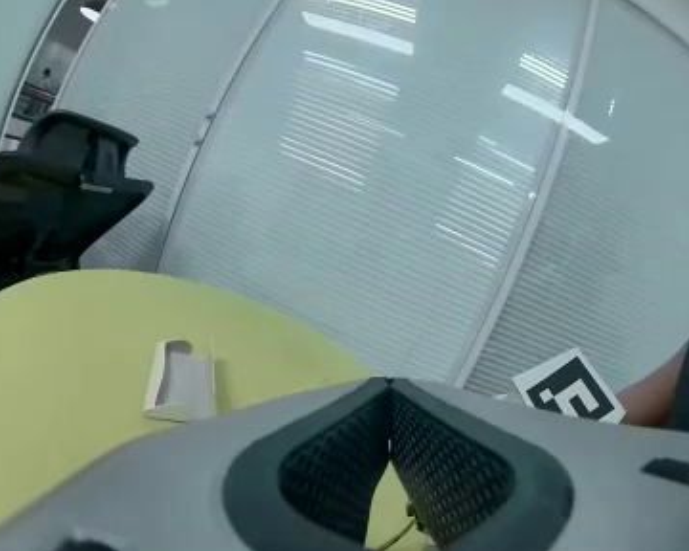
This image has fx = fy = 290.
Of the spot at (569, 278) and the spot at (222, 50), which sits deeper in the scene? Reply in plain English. It's the spot at (222, 50).
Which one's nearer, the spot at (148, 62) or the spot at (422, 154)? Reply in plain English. The spot at (422, 154) is closer.
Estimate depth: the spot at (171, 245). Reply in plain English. 95.8 centimetres from the camera.
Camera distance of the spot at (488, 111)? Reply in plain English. I'd estimate 71.5 centimetres.
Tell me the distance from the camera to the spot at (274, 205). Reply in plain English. The spot at (274, 205) sits about 87.0 centimetres away.
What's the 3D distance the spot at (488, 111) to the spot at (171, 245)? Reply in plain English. Around 114.6 centimetres, point to point.
